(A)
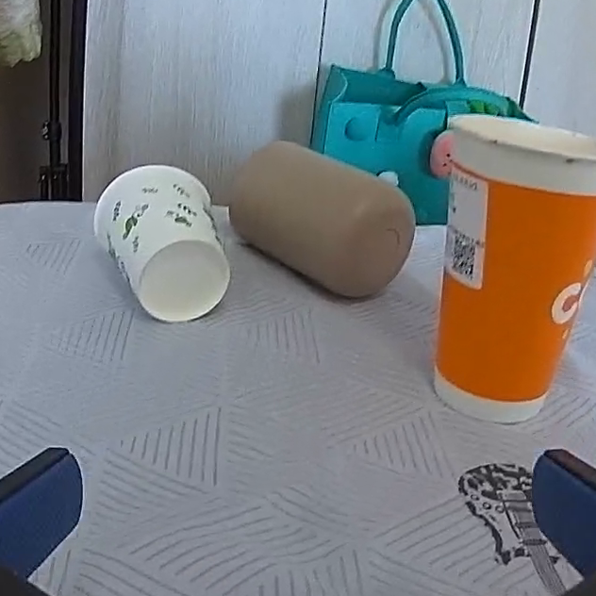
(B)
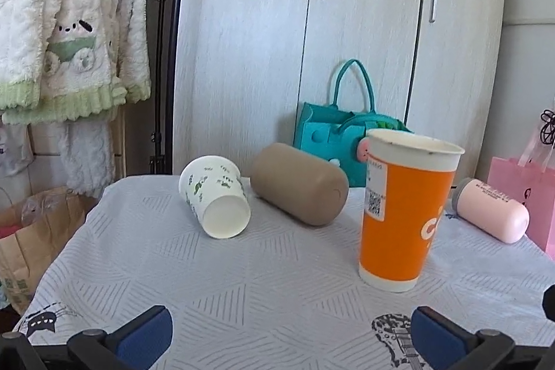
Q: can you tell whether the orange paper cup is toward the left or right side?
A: right
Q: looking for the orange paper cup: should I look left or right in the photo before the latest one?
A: right
